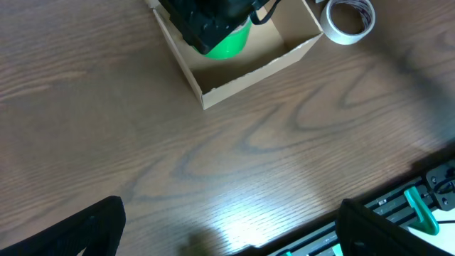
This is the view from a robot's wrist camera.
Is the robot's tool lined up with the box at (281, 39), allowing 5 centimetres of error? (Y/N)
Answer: N
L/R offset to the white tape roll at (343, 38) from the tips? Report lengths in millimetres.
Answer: right: 201
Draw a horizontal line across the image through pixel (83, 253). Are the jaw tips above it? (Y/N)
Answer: Y
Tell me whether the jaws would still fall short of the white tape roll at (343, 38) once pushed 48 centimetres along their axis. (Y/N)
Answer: N
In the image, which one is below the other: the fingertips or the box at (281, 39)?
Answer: the fingertips
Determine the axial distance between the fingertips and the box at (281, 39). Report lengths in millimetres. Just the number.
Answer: 372
